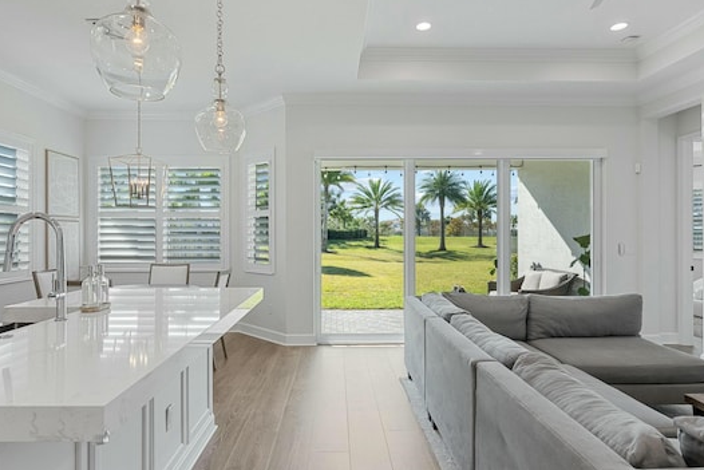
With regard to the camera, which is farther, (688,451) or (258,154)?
(258,154)

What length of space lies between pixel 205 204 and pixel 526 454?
527 centimetres

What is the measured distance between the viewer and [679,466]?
125cm

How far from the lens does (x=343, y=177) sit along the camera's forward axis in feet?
18.2

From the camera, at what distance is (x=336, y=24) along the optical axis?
3606 mm

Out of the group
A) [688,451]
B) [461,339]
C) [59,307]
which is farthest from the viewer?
[461,339]

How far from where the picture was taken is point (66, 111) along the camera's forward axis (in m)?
5.57

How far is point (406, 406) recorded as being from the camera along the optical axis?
355cm

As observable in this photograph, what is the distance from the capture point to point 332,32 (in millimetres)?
3741

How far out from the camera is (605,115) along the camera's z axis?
559cm

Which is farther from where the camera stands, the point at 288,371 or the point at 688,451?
the point at 288,371

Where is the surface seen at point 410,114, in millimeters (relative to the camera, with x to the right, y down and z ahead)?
(673, -1406, 5457)

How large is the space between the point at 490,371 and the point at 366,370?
8.51 feet

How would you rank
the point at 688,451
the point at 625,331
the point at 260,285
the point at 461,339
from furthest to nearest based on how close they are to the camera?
the point at 260,285, the point at 625,331, the point at 461,339, the point at 688,451

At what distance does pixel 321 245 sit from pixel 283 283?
0.63 meters

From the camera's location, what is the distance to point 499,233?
5593mm

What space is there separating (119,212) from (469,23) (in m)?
4.80

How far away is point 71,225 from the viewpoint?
18.7ft

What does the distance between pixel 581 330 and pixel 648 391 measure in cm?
73

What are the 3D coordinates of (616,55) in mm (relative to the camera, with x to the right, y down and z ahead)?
(2779, -1892, 4997)

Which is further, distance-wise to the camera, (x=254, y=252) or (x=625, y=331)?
(x=254, y=252)

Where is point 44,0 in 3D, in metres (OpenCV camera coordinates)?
(-2.12, -1.62, 3.12)

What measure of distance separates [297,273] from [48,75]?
10.8 feet
